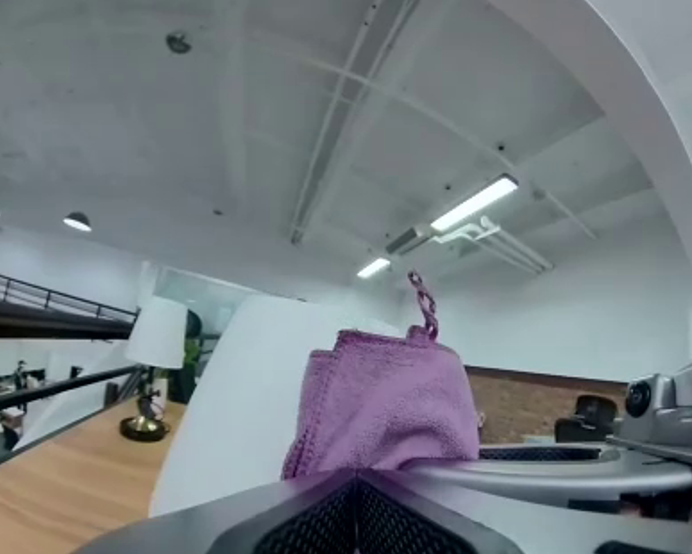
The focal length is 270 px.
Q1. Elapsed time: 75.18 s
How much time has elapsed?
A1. The elapsed time is 75.18 s.

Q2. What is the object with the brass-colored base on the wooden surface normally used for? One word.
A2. Lighting

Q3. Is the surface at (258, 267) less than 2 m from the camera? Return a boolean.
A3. false

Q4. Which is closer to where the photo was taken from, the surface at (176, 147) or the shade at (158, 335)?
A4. the shade at (158, 335)

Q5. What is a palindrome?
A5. A palindrome is a word or phrase that reads the same forwards and backwards.

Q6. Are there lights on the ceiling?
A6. Yes, there are.

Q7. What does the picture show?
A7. A purple cloth at a gripper's jaws in a large white room, with a table lamp on a wooden surface to the left.

